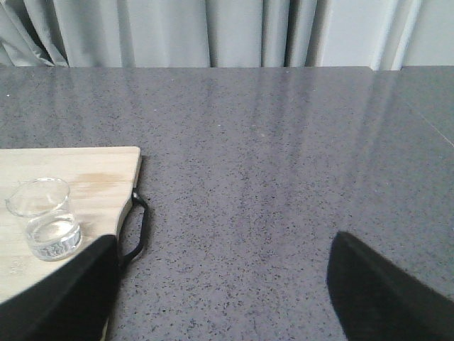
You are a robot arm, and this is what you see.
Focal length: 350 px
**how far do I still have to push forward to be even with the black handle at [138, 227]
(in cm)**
About 22.7cm

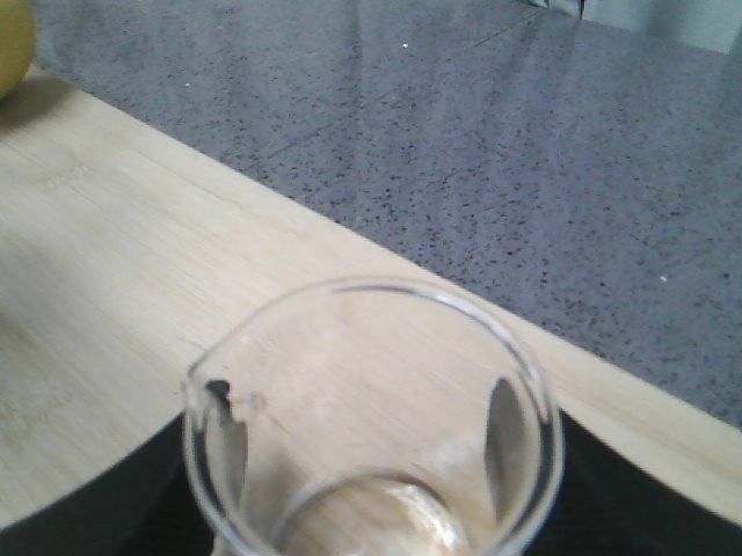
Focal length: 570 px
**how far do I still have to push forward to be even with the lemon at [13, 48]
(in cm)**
About 16.8cm

